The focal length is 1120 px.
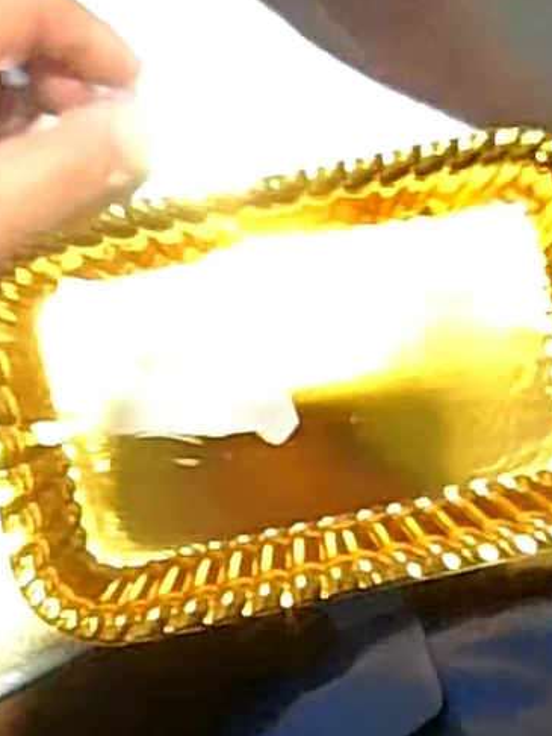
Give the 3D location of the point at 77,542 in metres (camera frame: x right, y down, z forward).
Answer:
(-0.059, 0.053, 0.336)

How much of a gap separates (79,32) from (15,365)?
98 mm

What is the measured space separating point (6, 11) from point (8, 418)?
0.111 m

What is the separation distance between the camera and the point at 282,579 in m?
0.327

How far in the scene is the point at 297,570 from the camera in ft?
1.073

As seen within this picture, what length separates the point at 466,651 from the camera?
0.290 meters

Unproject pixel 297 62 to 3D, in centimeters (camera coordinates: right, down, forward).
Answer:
(0.7, -9.6, 35.6)

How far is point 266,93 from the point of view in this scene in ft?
1.170

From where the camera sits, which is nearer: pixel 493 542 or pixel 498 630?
pixel 498 630

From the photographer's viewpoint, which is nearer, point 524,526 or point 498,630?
point 498,630

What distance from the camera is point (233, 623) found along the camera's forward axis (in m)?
0.320

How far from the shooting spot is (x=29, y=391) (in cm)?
33.5

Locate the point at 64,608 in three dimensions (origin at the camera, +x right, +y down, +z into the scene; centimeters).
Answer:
(-6.0, 6.9, 32.1)

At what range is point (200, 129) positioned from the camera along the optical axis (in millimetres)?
357

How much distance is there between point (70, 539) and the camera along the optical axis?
0.334 meters

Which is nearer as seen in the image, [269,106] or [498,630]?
[498,630]

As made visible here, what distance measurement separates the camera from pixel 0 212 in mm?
265

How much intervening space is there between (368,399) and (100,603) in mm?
101

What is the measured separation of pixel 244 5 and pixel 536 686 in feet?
0.730

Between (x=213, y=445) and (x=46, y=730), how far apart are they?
12.7 centimetres

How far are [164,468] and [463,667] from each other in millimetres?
108
